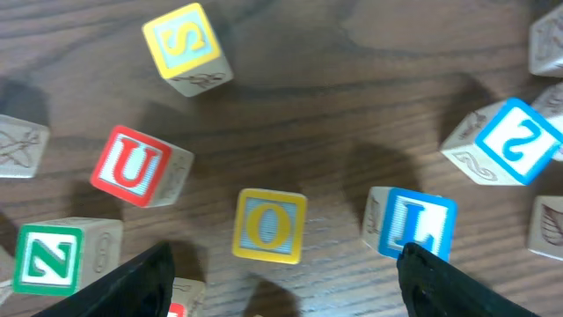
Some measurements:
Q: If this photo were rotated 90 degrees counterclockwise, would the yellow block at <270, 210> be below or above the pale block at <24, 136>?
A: above
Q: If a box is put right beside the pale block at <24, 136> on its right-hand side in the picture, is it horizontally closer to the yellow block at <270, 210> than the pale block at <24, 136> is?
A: yes
